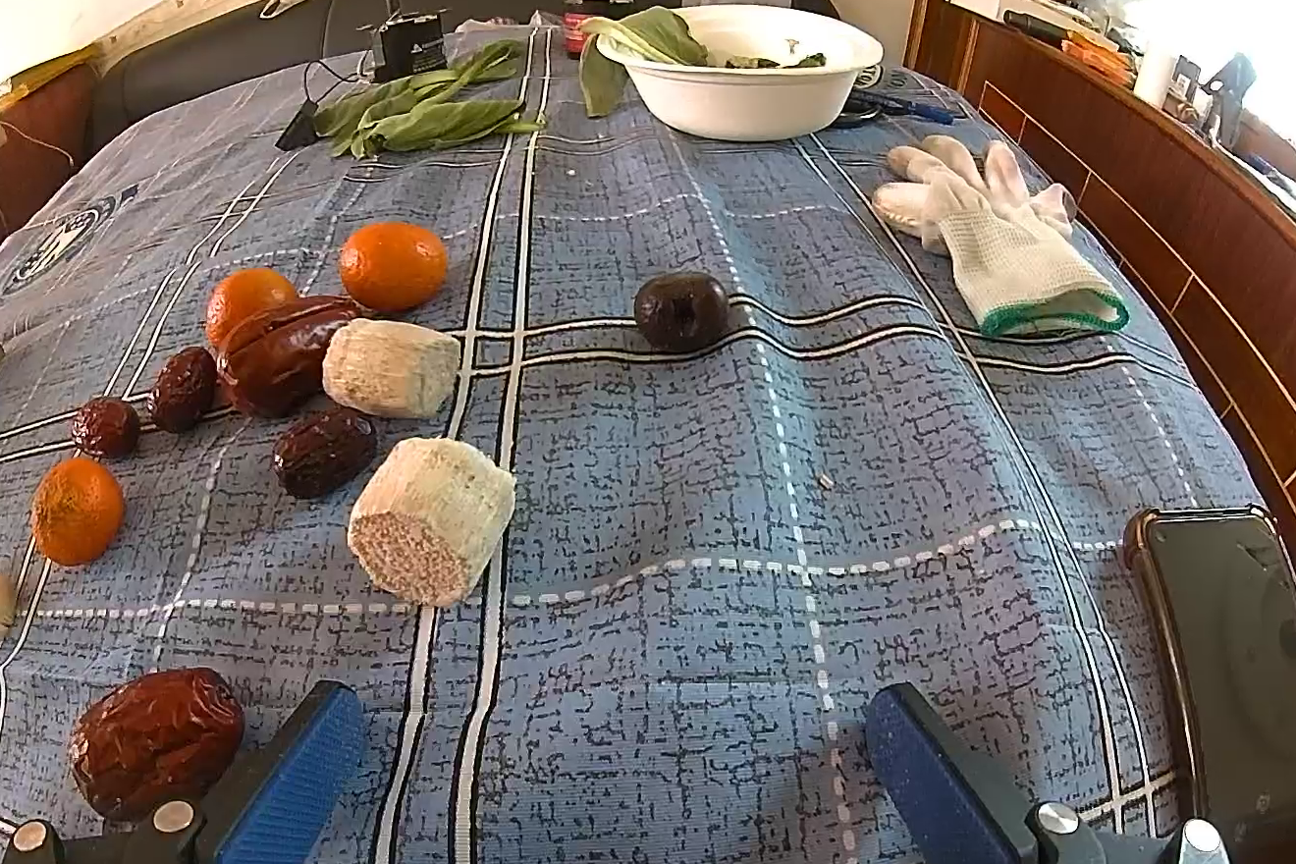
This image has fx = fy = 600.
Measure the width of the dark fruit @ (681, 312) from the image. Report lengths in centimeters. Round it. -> 3
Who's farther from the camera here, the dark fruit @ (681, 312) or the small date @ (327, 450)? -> dark fruit
